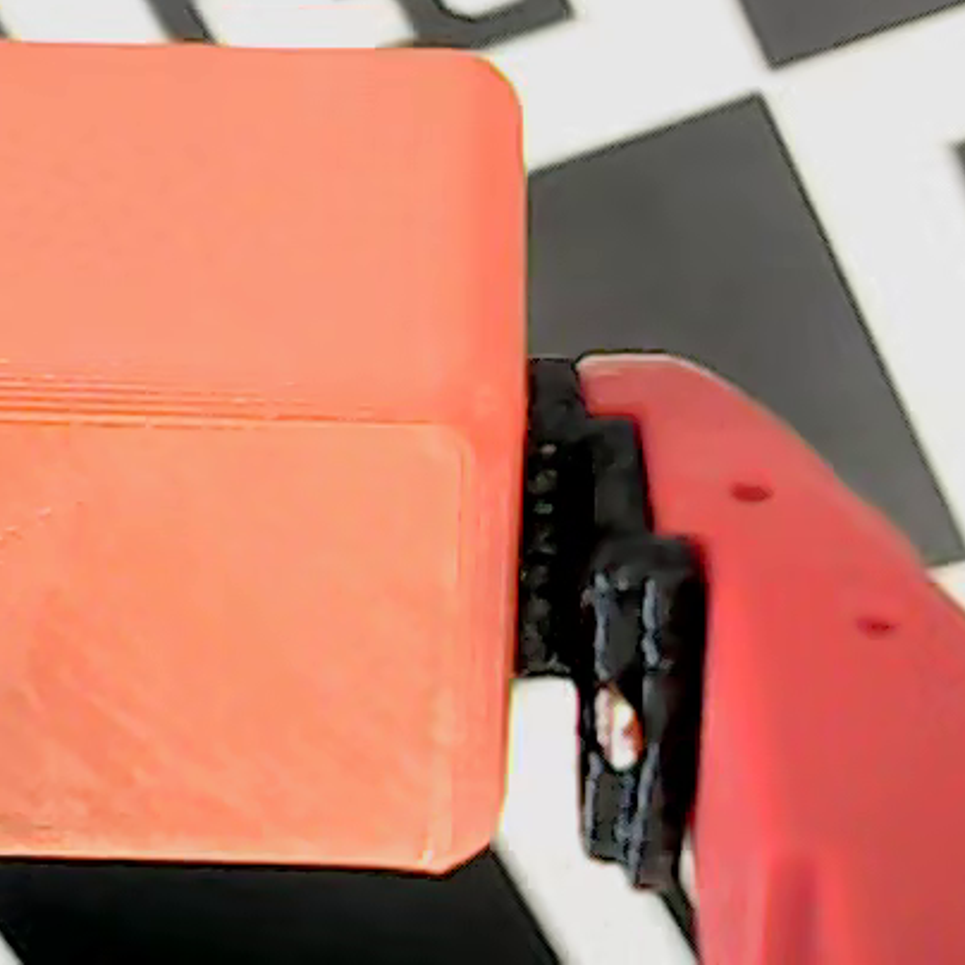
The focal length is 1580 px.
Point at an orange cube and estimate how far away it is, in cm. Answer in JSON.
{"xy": [182, 369], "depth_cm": 10.4}
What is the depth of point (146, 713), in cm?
11.0
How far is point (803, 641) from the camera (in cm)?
9.3
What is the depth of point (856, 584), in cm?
9.9
